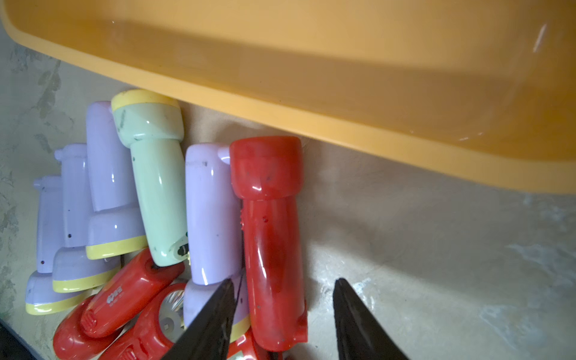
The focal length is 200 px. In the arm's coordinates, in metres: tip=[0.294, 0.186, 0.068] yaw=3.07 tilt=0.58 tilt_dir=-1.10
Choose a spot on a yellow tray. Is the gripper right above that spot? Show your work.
Yellow tray: at (436, 85)
Spot straight below the gripper: (310, 254)
Error right in the image ≈ 0.077 m
Error up in the image ≈ 0.102 m
Image right, in the arm's axes = (cos(yaw), sin(yaw)) = (cos(3.07), sin(3.07)) = (-0.997, 0.072)
Image up, in the arm's axes = (-sin(yaw), cos(yaw)) = (-0.072, -0.997)
Move = error right * image right + error up * image up = 0.077 * (-0.997, 0.072) + 0.102 * (-0.072, -0.997) = (-0.084, -0.096) m
Target = tip + move = (0.294, 0.186) + (-0.084, -0.096) = (0.210, 0.090) m
Distance to move = sqrt((-0.084)^2 + (-0.096)^2) = 0.128 m
Lined up (within 0.02 m)? 0.128 >= 0.02, so no
